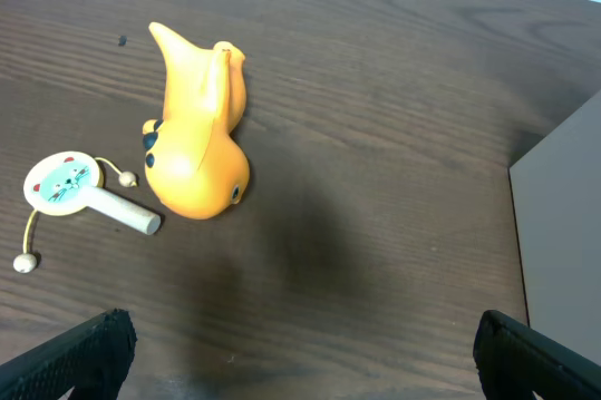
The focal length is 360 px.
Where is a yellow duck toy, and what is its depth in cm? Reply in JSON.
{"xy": [196, 161], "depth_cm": 21.7}
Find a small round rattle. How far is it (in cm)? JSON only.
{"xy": [65, 178], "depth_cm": 25.8}
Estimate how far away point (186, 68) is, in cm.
24.8
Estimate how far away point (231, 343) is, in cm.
23.0
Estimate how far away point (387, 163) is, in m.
0.316
